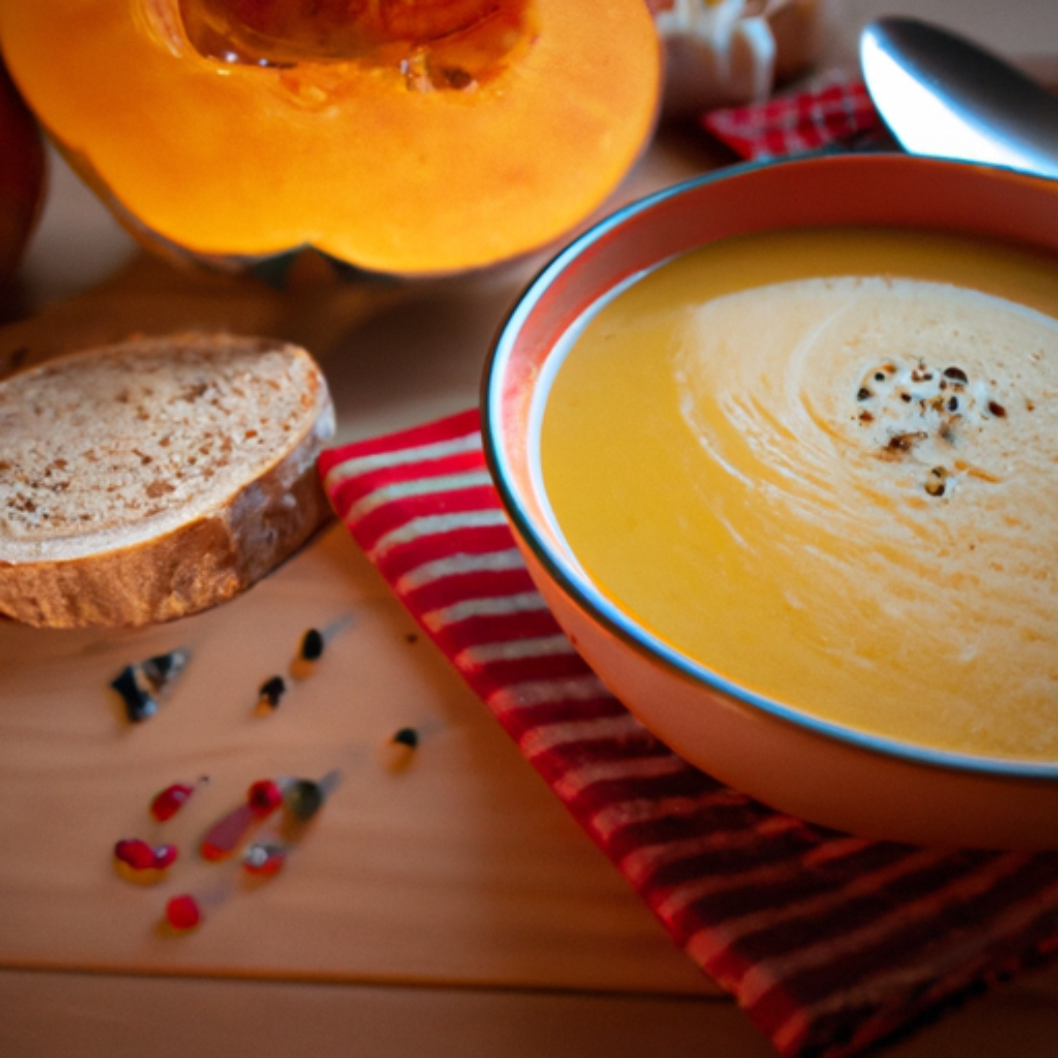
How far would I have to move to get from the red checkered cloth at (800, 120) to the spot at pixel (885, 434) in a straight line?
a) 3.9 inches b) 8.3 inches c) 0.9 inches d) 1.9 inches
b) 8.3 inches
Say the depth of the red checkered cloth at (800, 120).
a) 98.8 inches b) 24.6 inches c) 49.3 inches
b) 24.6 inches
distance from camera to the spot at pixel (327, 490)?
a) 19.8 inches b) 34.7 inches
a) 19.8 inches
